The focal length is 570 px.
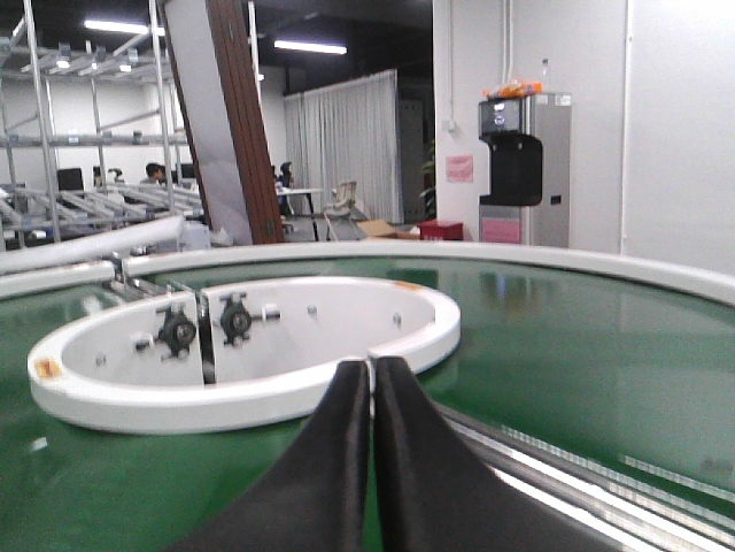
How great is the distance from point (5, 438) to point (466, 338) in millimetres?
622

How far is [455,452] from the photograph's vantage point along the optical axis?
3.17 inches

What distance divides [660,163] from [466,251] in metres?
2.32

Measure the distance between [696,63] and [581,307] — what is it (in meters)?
2.79

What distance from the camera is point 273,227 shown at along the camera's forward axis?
7.080 feet

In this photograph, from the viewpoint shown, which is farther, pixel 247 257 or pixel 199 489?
pixel 247 257

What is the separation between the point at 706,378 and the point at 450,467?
0.76 metres

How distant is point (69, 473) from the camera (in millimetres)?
541

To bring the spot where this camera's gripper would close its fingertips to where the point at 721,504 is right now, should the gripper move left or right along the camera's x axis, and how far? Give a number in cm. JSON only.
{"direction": "right", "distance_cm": 28.1}

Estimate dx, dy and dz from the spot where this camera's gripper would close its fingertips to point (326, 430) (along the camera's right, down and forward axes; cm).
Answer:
(-0.6, -0.3, -3.4)

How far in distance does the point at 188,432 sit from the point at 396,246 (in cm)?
116.7

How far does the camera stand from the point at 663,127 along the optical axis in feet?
10.86

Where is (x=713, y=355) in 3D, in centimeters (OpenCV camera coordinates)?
(46.7, 13.6, 77.2)

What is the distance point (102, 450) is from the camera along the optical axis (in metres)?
0.58

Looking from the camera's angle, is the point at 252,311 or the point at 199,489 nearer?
the point at 199,489

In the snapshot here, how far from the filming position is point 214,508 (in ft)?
1.57

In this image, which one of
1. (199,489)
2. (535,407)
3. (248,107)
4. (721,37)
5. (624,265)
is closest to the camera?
(199,489)

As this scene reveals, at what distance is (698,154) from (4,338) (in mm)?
3384

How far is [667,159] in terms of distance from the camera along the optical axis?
331.6 centimetres

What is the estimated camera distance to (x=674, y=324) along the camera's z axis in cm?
91.4

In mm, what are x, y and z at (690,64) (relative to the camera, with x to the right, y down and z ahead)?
(1786, -1054, 3166)

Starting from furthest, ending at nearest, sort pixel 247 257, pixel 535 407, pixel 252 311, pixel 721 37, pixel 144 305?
1. pixel 721 37
2. pixel 247 257
3. pixel 252 311
4. pixel 144 305
5. pixel 535 407

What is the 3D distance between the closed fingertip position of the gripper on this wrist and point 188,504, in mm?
437

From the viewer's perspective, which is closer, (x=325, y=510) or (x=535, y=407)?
(x=325, y=510)

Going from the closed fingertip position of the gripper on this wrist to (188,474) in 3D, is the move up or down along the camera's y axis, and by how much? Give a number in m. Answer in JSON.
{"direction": "down", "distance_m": 0.174}

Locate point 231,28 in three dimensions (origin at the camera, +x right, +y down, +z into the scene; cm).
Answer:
(-47.9, -79.6, 199.7)

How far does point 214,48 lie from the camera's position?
1.97 m
